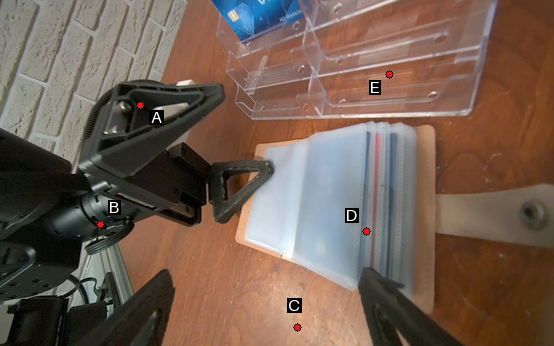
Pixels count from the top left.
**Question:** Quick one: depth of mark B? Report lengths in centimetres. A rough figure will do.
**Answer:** Somewhere near 17 centimeters.

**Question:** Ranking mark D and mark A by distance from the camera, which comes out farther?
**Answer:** It would be mark A.

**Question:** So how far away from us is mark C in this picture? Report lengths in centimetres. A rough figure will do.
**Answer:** I'd say 15 centimeters.

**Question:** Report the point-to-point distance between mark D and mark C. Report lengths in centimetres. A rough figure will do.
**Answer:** About 10 centimeters.

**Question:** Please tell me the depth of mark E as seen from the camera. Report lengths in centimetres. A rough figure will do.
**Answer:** Roughly 15 centimeters from the viewpoint.

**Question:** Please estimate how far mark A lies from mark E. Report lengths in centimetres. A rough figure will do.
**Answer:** I get 19 centimeters.

